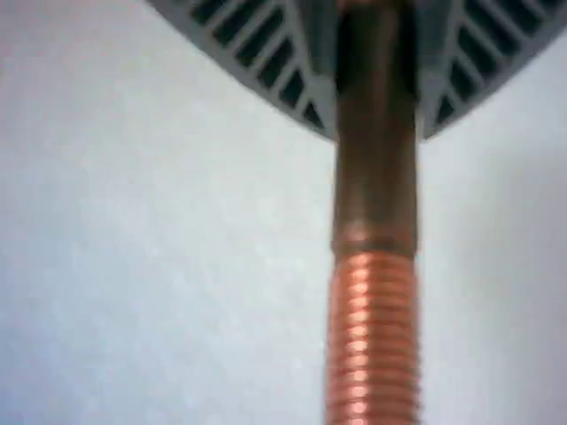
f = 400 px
The camera is separated from the spot at pixel (358, 96) by 8 cm.
The distance from the camera to the spot at pixel (355, 52) is 8 cm.
Looking through the camera, the spot at pixel (461, 86) is about 8 cm away.
The estimated depth of the spot at pixel (376, 283) from the camera is 7 cm.
